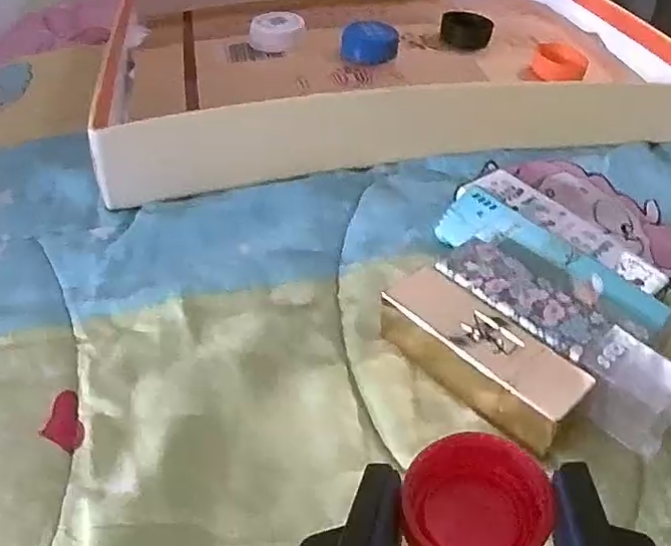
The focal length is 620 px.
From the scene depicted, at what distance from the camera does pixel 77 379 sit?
6.44 inches

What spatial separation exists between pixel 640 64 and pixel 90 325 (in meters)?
0.33

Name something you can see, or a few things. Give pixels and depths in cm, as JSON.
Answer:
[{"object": "gold box", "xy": [486, 357], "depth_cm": 14.8}, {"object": "red bottle cap", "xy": [477, 514], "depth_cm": 11.0}]

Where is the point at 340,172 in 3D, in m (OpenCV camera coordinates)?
(0.001, -0.039, 0.236)

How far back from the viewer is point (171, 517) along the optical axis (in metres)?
0.13

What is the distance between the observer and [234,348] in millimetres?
171

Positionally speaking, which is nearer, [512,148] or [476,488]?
[476,488]

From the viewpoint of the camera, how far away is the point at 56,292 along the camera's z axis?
0.19 meters

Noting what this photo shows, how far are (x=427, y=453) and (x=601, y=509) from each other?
0.04 m

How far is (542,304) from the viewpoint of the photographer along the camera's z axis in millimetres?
158

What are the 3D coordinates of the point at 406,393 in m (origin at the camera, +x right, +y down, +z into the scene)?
(0.018, 0.032, 0.161)

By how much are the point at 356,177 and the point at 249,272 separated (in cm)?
6.4

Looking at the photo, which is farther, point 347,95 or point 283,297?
point 347,95

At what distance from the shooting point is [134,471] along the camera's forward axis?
14.1cm

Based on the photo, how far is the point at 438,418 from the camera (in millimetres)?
155

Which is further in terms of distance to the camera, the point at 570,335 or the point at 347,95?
the point at 347,95

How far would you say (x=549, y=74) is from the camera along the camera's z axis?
30.2 cm

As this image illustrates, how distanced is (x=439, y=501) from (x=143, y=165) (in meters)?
0.16
